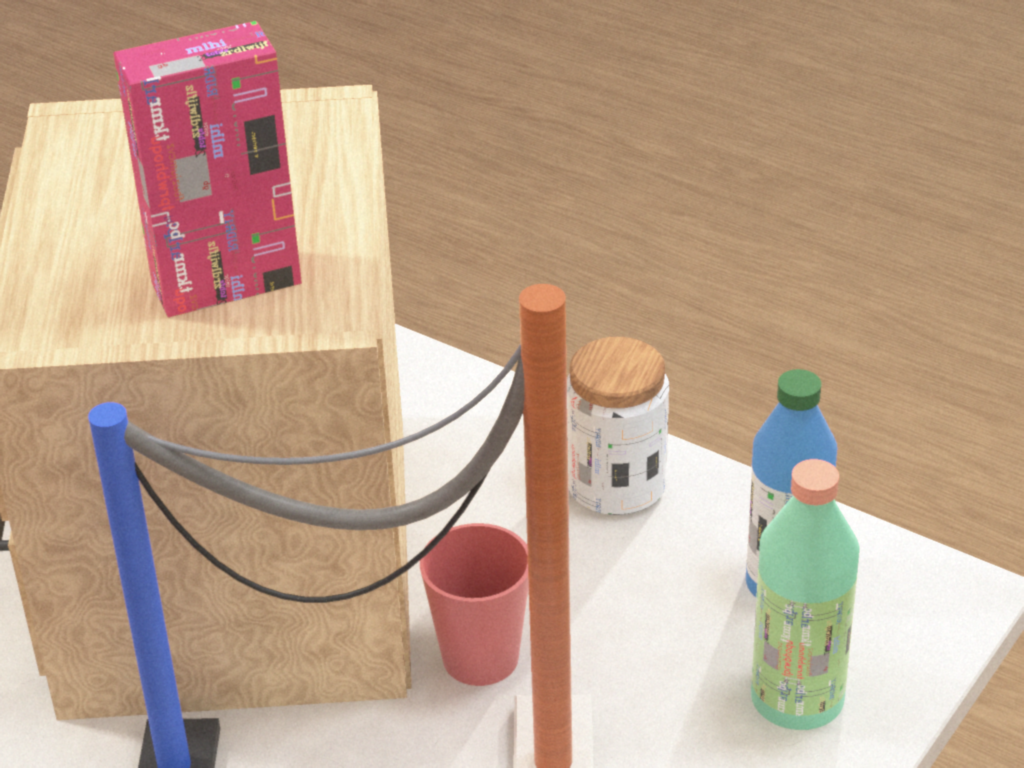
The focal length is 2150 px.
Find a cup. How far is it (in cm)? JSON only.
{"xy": [477, 624], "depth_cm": 148.5}
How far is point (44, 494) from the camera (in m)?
1.389
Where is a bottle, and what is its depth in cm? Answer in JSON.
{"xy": [805, 604], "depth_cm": 141.9}
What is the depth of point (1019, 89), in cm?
327.4
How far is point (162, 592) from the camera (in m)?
1.450
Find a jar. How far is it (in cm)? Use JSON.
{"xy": [617, 425], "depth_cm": 160.6}
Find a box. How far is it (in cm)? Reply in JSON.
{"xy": [210, 166], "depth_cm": 130.4}
